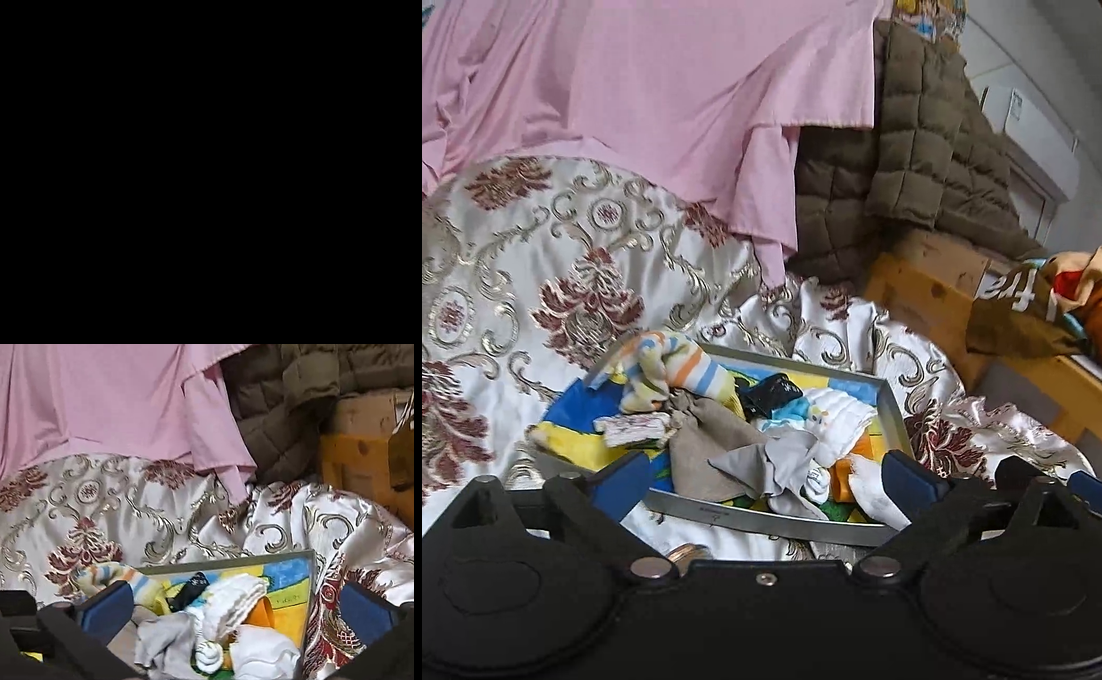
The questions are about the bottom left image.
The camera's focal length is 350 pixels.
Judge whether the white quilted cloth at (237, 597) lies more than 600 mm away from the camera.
No
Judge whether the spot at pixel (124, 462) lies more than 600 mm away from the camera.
Yes
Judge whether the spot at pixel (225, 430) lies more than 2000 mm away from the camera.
No
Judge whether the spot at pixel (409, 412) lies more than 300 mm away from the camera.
Yes
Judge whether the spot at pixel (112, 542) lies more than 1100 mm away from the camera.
No
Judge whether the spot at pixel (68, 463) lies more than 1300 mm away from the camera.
No
